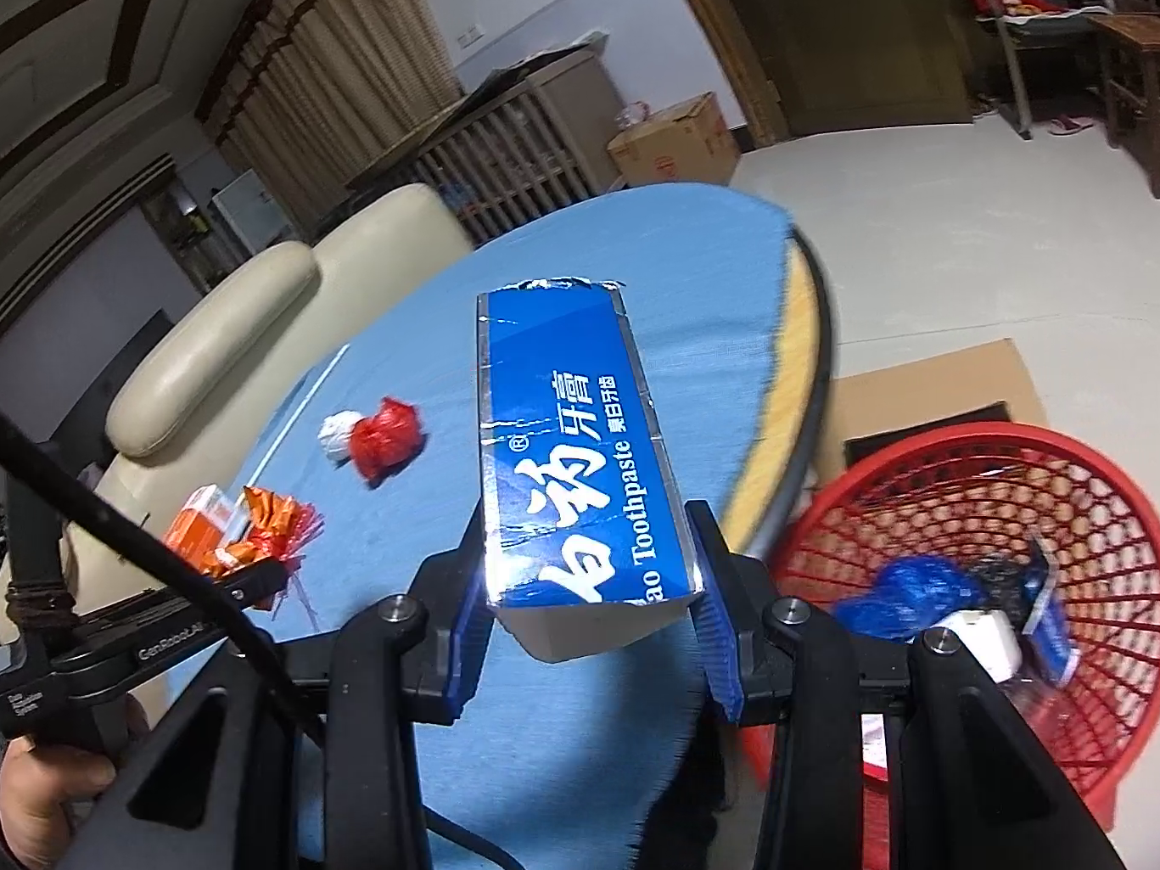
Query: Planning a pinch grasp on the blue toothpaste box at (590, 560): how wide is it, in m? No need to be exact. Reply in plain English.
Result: For the blue toothpaste box at (590, 560), the width is 0.04 metres.
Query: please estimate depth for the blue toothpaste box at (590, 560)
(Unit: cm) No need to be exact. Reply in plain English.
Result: The z-distance from the camera to the blue toothpaste box at (590, 560) is 9 centimetres.
